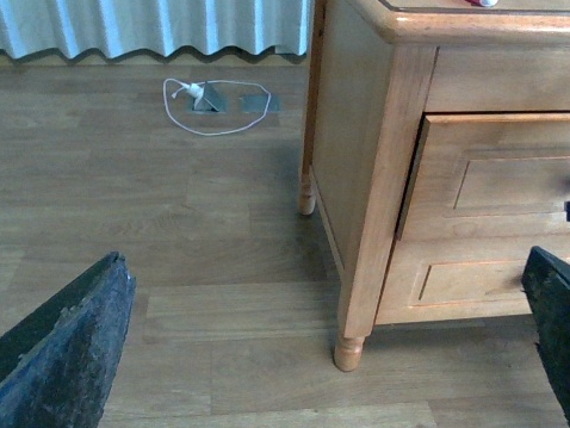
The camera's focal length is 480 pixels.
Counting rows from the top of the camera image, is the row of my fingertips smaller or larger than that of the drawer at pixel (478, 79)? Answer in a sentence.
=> The row number is larger for the fingertips.
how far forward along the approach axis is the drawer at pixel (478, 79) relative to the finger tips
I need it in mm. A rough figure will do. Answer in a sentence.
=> In the pointing direction, the distance still to close between the jaws and the drawer at pixel (478, 79) is 327 millimetres.
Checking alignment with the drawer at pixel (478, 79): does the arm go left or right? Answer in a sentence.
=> The drawer at pixel (478, 79) is positioned to the gripper's right.
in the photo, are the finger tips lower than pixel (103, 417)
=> No.
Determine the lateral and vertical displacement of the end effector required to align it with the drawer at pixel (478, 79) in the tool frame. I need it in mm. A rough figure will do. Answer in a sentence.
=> Move the gripper 171 millimetres to the right and 66 millimetres down.
